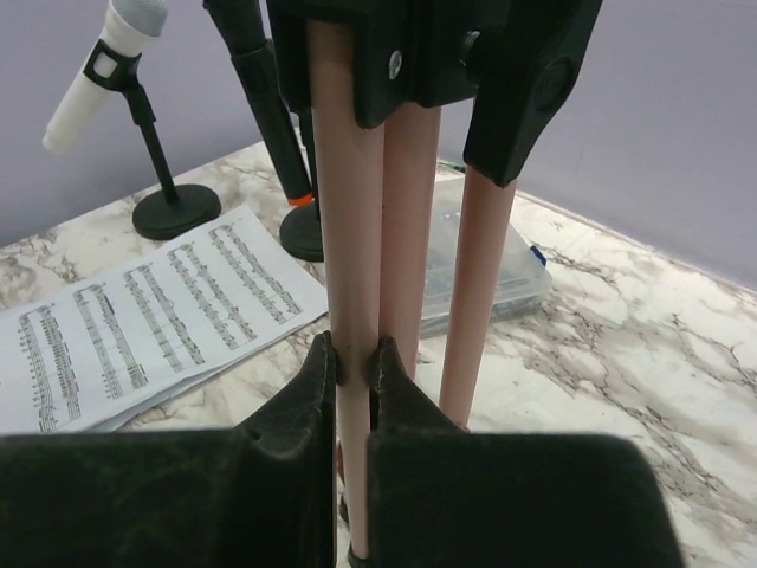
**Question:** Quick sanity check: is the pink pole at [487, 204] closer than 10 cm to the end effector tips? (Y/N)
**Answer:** Y

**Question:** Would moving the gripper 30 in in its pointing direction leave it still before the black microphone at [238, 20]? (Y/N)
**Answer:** N

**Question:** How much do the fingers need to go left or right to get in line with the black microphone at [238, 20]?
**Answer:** Estimate: 4.6 in to the left.

